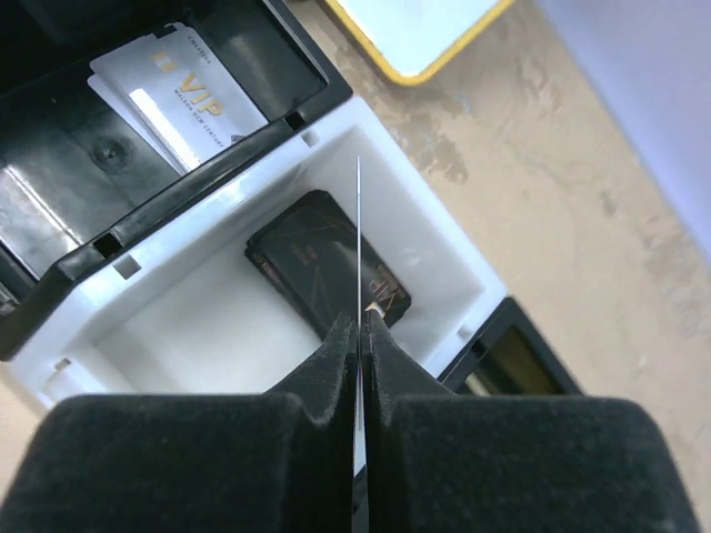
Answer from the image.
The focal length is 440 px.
Find the distance between the spot at (16, 207) and the camera.
a. 9.6cm
b. 20.4cm
c. 2.1cm
d. 4.5cm
b

I want the depth gap: how far behind the spot at (216, 340) is the spot at (377, 93)?
a. 20.9cm
b. 36.7cm
c. 6.8cm
d. 11.9cm
c

What's the distance from my viewpoint to the spot at (311, 294)?
a. 73.6cm
b. 24.1cm
c. 42.1cm
b

